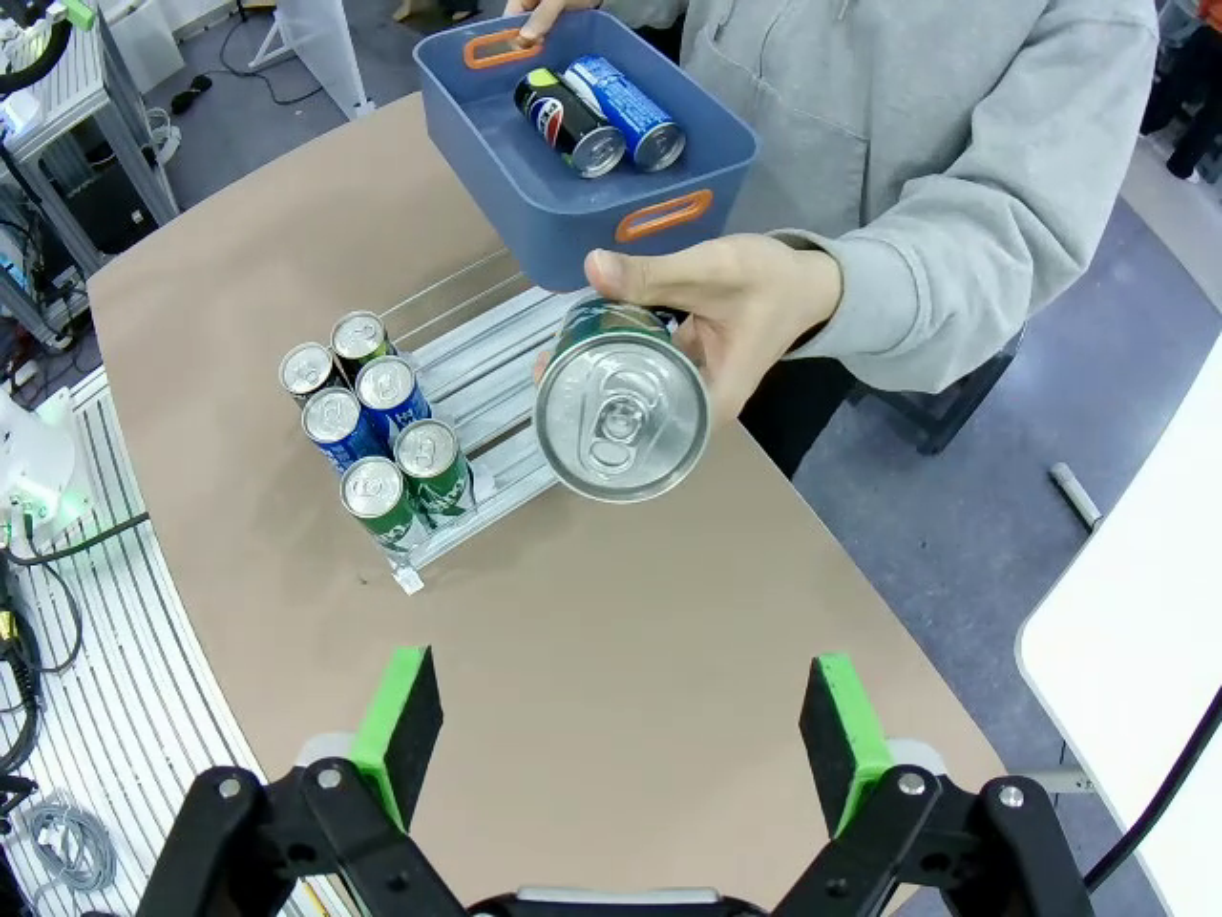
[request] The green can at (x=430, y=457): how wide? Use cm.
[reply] Maybe 4.7 cm.
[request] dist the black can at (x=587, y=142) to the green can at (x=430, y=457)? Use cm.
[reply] roughly 28.4 cm
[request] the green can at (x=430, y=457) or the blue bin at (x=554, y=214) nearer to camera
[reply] The blue bin, by the look of it.
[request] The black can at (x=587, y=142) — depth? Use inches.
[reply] It's roughly 20.1 in from the lens.
